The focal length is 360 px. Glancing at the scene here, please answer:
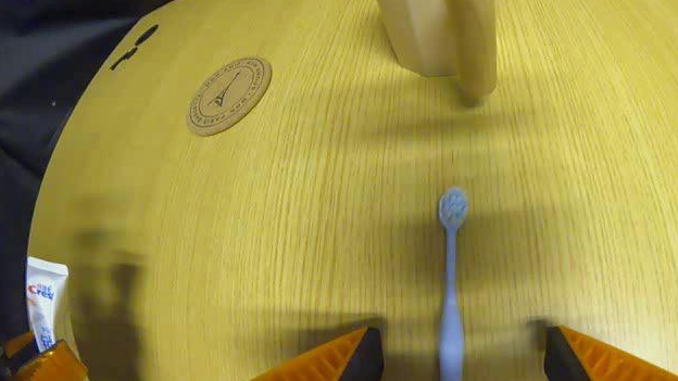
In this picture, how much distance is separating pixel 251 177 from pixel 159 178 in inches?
4.50

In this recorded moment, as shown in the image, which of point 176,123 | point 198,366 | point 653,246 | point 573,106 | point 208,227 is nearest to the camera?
point 653,246

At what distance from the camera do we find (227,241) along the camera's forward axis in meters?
0.219

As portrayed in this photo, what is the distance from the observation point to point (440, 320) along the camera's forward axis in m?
0.150

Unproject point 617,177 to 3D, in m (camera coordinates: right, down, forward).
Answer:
(0.146, -0.008, 0.141)

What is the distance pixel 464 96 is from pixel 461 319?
15.1cm

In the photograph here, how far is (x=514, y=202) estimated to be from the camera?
6.30 inches

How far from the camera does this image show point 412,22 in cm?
18.0

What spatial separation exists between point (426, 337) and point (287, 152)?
154 millimetres

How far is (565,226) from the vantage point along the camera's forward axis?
0.144 m

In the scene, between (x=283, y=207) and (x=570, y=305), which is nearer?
(x=570, y=305)

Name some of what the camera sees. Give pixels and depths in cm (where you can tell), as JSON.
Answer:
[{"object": "toothpaste", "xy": [46, 295]}, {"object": "toothbrush", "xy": [449, 339], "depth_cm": 14.0}]

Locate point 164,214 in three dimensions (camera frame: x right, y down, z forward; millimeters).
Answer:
(-144, 21, 257)

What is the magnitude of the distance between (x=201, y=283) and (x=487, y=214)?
18.5 centimetres

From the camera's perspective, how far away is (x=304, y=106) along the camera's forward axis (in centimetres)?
24.6

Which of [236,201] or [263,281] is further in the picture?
[236,201]

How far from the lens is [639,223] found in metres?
0.126

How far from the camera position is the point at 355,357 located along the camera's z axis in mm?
123
